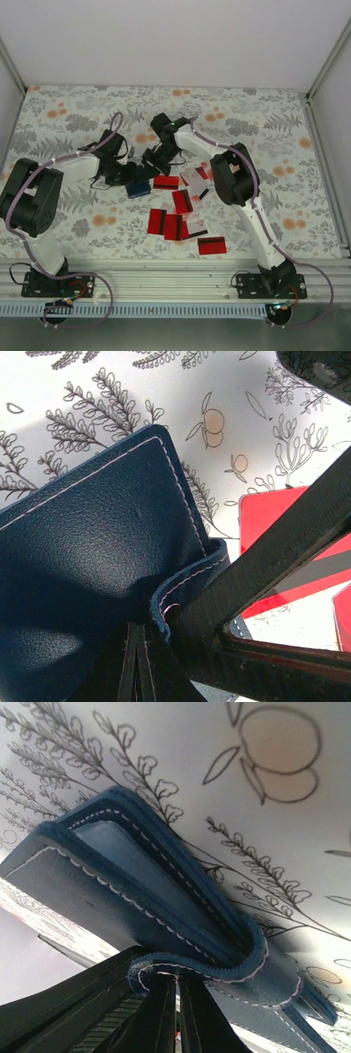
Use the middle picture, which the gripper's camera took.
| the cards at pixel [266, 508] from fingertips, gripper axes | 0.054 m to the right; 0.022 m up; 0.052 m forward |
